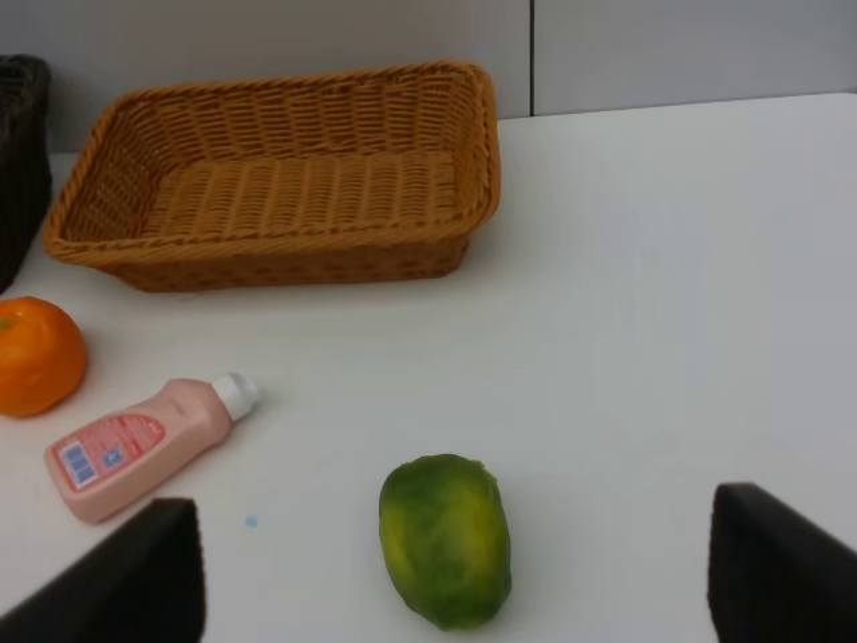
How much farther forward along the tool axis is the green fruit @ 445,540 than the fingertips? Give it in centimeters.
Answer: 19.4 cm.
